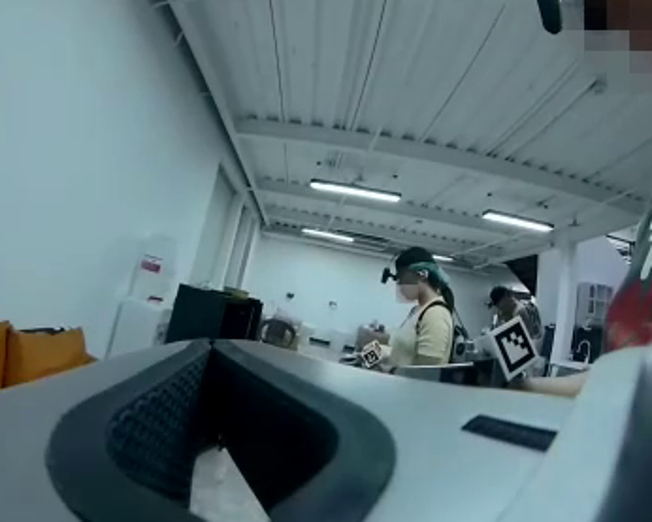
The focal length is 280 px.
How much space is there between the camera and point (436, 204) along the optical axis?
4.317 metres

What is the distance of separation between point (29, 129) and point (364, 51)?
2.061m

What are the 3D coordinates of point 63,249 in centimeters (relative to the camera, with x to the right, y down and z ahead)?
(-115.1, 0.3, 91.9)

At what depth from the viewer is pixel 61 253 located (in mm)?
913

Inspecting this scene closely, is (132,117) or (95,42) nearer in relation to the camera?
(95,42)

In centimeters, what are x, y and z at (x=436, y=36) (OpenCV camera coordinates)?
(81.5, -133.2, 155.0)

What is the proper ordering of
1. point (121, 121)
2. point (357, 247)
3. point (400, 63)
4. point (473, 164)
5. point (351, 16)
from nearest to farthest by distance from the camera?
point (121, 121)
point (351, 16)
point (400, 63)
point (473, 164)
point (357, 247)

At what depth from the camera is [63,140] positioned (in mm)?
765

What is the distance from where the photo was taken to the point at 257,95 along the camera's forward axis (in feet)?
7.520

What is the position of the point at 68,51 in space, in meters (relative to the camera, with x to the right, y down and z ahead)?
(-0.989, -0.855, 0.628)

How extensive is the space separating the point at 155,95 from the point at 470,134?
2.746 metres

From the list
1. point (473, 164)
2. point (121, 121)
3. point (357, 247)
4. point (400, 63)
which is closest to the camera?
point (121, 121)

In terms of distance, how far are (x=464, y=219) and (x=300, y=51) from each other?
3616mm

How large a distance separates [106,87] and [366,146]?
238.8 centimetres

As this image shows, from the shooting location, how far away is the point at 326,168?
3.650 metres

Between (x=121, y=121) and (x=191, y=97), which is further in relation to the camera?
(x=191, y=97)

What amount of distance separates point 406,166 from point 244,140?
1912 millimetres

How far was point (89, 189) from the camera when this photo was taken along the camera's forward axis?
101.0 centimetres

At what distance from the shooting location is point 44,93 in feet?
1.935

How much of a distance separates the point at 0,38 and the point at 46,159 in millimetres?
516

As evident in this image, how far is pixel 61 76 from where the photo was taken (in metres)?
0.639

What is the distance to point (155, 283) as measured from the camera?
156.7 cm

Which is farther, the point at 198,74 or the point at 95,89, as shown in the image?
the point at 198,74
